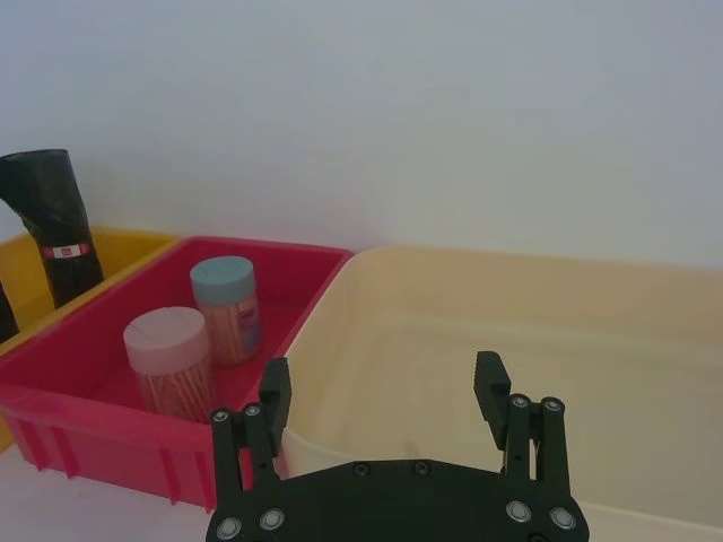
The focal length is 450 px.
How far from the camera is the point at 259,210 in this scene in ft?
1.414

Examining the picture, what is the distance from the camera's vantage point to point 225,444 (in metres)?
0.134

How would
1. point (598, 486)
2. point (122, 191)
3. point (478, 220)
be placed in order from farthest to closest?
point (122, 191) > point (478, 220) > point (598, 486)

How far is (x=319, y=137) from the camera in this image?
0.390 meters

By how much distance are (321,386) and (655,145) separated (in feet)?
1.000

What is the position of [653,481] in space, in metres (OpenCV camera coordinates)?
(0.181, 0.132, 0.274)

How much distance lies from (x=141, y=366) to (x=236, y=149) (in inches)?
8.92

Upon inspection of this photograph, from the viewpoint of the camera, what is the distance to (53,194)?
0.379 m

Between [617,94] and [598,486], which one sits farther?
[617,94]

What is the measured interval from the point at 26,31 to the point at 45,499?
42.5 centimetres

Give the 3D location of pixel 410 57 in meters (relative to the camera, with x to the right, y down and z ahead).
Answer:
(0.036, -0.165, 0.340)

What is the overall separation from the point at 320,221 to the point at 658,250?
0.290m

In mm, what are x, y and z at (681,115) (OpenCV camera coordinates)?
(227, -111, 314)

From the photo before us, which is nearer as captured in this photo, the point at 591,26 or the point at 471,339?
the point at 591,26

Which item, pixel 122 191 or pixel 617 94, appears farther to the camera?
pixel 122 191

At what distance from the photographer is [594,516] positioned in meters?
0.165

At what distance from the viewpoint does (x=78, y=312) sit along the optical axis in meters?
0.324

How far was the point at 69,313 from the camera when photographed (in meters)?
0.321

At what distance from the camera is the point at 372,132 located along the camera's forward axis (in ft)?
1.233

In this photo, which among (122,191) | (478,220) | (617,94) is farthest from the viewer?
(122,191)

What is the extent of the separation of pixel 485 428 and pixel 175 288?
301 mm

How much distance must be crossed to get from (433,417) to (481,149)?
21.3cm

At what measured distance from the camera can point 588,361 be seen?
1.207 ft
